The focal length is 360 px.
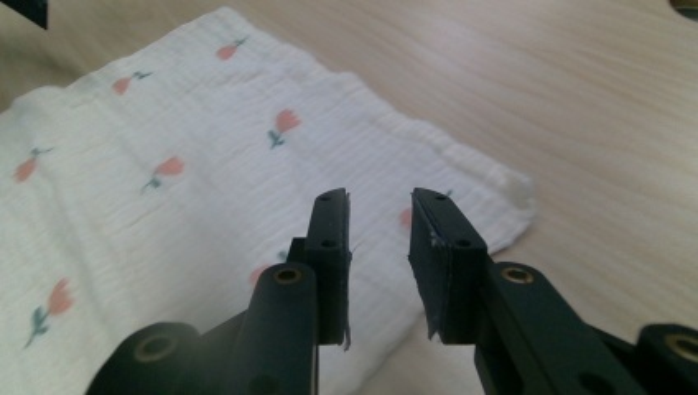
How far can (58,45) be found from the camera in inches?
11.56

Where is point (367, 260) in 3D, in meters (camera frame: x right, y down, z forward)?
(0.009, 0.028, 0.158)

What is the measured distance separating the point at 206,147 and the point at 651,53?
265mm

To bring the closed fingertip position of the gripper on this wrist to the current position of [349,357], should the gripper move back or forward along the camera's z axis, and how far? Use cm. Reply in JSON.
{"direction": "forward", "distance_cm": 2.5}

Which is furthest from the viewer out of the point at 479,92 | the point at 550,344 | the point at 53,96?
the point at 53,96

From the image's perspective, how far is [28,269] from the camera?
0.176 metres

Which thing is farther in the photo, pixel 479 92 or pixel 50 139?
pixel 50 139

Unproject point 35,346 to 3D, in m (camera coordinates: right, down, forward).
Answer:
(-0.136, 0.065, 0.154)

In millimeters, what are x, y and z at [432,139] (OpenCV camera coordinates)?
(45, -31, 192)

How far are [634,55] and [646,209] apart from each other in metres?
0.110

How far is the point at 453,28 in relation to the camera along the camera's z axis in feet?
0.797

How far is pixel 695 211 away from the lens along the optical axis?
0.504ft

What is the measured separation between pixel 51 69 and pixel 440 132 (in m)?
0.297

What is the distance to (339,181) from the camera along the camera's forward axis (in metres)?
0.183

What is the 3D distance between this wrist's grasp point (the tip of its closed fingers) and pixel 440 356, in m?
0.063

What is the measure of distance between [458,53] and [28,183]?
0.895 feet

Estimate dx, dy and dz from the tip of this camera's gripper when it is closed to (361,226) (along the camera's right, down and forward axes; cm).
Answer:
(-0.3, 0.7, 5.5)

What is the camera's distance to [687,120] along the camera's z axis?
0.590 feet

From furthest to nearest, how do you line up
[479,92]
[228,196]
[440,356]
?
[479,92] > [228,196] > [440,356]

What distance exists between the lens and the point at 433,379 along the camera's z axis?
0.130 meters

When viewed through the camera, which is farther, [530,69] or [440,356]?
[530,69]

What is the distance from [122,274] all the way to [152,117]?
107 mm

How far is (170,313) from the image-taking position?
155mm

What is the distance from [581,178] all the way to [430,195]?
0.377ft

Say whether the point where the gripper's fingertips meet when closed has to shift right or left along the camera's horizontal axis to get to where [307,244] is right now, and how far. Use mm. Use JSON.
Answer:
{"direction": "left", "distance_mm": 18}

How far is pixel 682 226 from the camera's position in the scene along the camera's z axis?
15.1 centimetres

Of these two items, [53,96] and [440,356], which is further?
[53,96]
